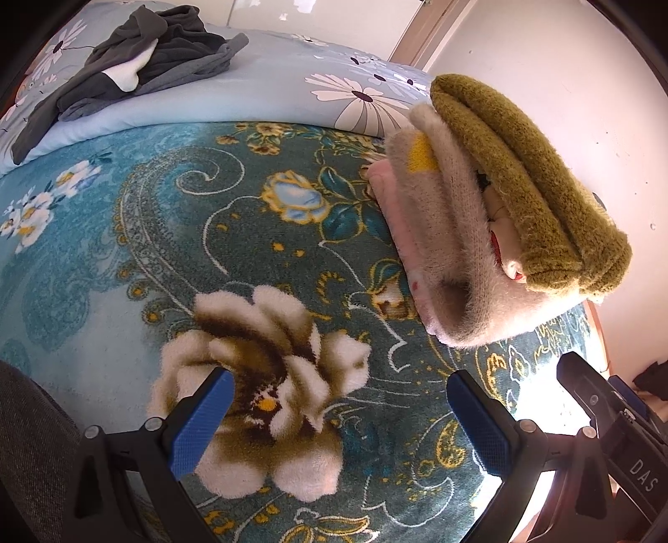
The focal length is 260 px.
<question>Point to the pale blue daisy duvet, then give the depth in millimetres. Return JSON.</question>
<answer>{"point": [292, 92], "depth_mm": 304}</answer>
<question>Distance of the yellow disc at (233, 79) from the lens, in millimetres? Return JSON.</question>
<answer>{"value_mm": null}</answer>
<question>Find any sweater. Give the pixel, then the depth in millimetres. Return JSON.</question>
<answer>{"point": [530, 188], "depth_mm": 103}</answer>
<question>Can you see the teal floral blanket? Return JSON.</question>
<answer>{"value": true}</answer>
